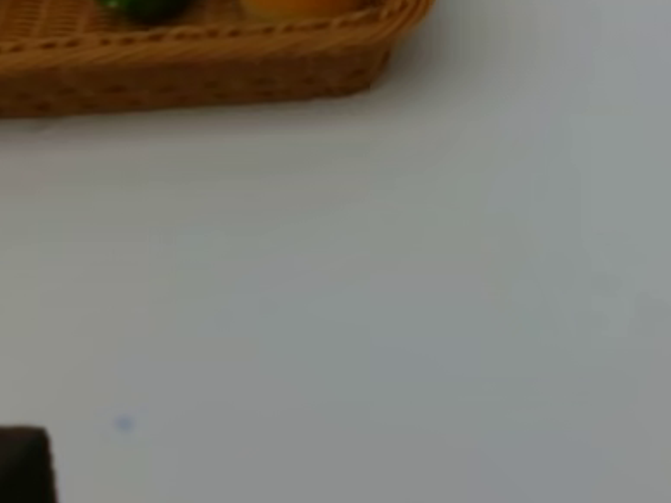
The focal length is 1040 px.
(1) Compute the depth of the tan basket near <163, 70> in camera coordinates. Answer in inches.
Solution: 19.5 in
(2) What's the depth of the spot at <626, 500> in this frame in inches?
Solution: 15.1 in
(3) quick check: the spot at <217, 177> or the spot at <502, 417> closer to cam?
Solution: the spot at <502, 417>
(4) camera to the spot at <23, 26> distance pls
Answer in inches.
Solution: 23.1 in
